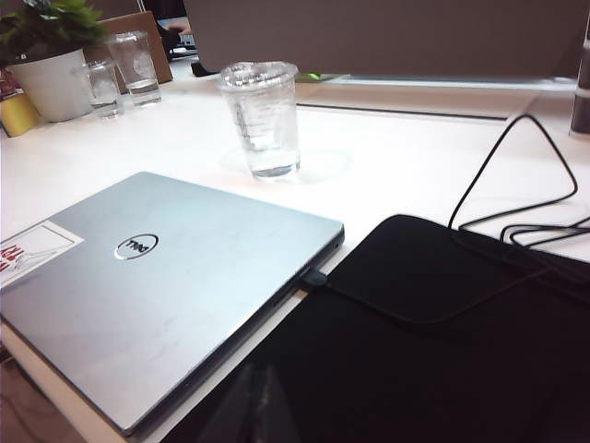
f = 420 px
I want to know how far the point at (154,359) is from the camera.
About 27.0 centimeters.
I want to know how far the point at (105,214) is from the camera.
About 46.2 centimeters.
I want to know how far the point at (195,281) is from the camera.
About 33.1 centimeters.
